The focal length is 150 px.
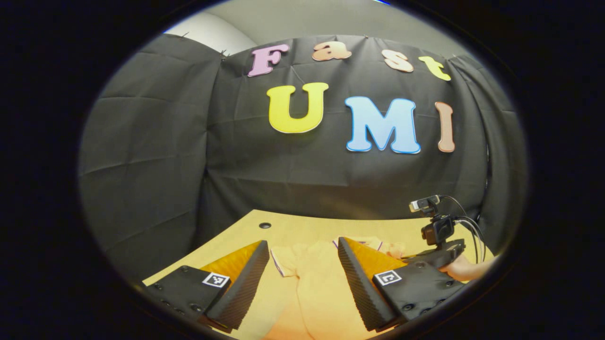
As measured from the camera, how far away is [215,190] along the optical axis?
941 mm

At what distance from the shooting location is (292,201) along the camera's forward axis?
0.799 m

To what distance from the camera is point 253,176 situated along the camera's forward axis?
0.852 metres

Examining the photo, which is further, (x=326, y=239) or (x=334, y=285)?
(x=326, y=239)

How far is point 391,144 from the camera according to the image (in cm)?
64.9

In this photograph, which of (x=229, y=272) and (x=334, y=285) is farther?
(x=334, y=285)

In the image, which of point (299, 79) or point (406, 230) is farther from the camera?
point (299, 79)

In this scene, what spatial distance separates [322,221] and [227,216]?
685 millimetres

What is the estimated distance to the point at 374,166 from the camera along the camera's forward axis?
0.682 metres

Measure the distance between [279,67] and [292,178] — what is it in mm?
865

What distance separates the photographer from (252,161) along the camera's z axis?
2.780 feet

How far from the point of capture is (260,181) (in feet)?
2.764

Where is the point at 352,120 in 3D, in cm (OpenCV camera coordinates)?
(25.5, -31.1, 69.7)

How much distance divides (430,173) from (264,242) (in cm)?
84.5

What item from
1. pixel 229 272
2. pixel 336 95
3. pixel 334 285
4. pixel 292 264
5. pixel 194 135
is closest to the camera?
pixel 229 272

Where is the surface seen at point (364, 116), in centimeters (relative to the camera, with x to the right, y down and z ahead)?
(31.6, -33.3, 67.5)

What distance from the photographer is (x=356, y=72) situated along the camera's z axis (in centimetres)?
65.8

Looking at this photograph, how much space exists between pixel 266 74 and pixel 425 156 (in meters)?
1.127

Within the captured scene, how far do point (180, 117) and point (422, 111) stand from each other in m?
1.496

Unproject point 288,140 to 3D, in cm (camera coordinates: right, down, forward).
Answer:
(-7.6, -20.2, 78.6)

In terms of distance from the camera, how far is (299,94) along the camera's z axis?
0.771 metres

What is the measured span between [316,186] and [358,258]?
26.18 inches

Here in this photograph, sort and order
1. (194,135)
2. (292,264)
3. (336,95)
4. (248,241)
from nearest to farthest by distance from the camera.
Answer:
(292,264) < (248,241) < (336,95) < (194,135)
